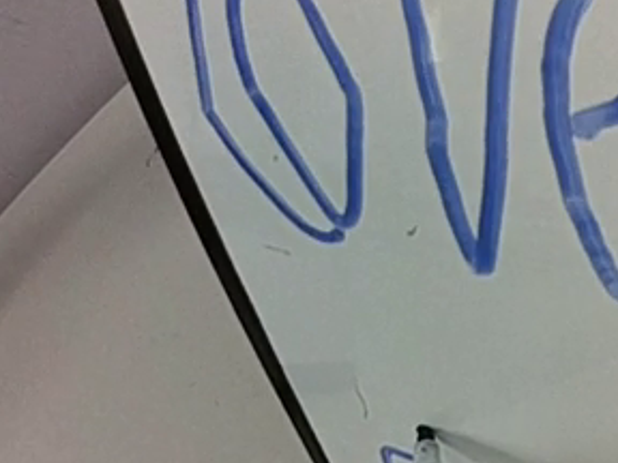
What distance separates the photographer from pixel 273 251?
0.131 m

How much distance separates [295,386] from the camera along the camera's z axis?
0.524 feet

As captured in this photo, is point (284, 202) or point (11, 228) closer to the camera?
point (284, 202)

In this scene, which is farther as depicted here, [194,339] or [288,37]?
[194,339]

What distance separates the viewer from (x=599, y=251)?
80 millimetres

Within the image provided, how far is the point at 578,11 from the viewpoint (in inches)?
2.59

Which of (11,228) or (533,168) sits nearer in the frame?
(533,168)

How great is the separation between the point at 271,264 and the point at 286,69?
0.045 meters

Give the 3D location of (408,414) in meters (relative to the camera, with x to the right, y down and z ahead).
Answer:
(0.018, 0.034, 0.133)

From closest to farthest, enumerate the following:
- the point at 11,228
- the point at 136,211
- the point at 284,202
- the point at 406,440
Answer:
the point at 284,202 < the point at 406,440 < the point at 136,211 < the point at 11,228

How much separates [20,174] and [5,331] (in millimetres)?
171

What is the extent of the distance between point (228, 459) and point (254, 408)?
24 mm

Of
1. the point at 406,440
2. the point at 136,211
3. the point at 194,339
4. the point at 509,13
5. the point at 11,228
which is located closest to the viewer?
the point at 509,13

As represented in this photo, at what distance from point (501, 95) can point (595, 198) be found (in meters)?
0.015

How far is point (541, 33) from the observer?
2.76 inches

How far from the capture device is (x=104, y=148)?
20.02 inches

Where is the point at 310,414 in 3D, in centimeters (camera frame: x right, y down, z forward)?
(0.0, 4.1, 16.4)

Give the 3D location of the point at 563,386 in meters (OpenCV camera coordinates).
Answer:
(0.036, 0.022, 0.098)

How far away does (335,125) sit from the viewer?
0.099 meters

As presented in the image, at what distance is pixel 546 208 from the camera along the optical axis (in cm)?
8.2

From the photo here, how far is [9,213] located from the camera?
1.719 feet

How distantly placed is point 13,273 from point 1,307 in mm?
27
